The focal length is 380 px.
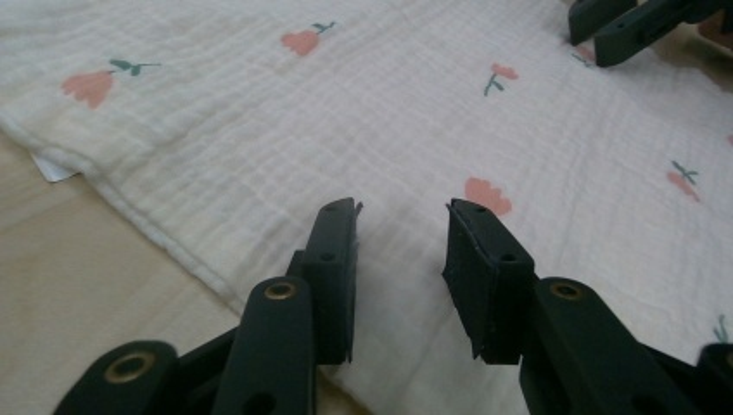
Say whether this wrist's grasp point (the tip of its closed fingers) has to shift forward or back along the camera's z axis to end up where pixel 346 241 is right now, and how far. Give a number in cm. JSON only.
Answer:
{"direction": "back", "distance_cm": 3.4}

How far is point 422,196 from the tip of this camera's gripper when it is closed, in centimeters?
1.6

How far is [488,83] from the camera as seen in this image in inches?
7.13

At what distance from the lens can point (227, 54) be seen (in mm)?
148

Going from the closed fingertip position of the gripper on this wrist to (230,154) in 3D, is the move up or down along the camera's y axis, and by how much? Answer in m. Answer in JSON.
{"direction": "up", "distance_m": 0.023}

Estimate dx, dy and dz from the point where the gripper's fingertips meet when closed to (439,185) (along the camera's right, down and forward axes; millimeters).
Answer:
(15, -15, 15)

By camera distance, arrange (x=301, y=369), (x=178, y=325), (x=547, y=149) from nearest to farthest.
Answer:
(x=301, y=369) < (x=178, y=325) < (x=547, y=149)

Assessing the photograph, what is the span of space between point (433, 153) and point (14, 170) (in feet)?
0.42

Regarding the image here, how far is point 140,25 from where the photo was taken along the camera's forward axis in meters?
0.15

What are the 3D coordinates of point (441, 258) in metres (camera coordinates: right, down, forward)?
(0.021, 0.014, 0.105)

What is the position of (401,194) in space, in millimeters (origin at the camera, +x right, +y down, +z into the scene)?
(11, -4, 119)

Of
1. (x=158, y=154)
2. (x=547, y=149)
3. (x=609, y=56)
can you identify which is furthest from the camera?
(x=609, y=56)

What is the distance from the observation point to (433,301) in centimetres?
9.6

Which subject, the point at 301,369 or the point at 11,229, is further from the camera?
the point at 11,229

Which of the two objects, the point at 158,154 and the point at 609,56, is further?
the point at 609,56

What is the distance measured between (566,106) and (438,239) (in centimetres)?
12.6

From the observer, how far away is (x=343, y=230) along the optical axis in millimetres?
83

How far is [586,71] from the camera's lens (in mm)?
217

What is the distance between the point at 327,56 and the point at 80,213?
0.359 ft

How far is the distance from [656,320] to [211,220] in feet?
0.46

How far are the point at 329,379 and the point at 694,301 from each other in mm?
129

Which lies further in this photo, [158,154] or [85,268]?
[158,154]

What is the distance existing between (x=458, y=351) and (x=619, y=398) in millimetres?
47

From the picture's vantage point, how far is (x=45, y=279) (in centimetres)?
9.2

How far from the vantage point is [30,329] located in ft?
0.28

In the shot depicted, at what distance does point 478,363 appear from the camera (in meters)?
0.09

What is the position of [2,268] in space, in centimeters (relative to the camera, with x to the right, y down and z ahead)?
(-8.9, 1.5, 9.1)
